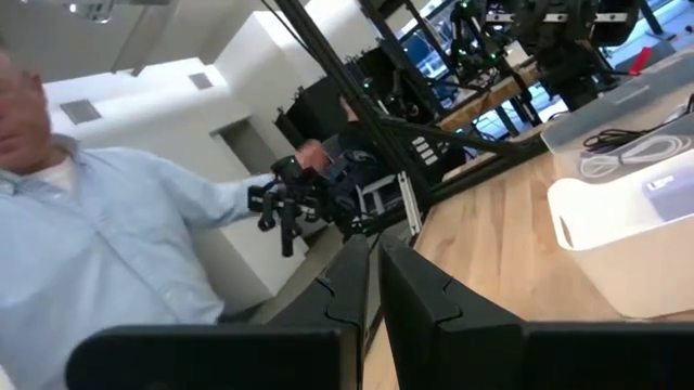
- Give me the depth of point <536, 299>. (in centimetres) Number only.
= 36.4
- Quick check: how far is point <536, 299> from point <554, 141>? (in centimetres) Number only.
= 36.1
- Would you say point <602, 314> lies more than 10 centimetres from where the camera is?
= yes
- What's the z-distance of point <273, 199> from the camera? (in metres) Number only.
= 0.823
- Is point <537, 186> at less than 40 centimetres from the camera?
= no
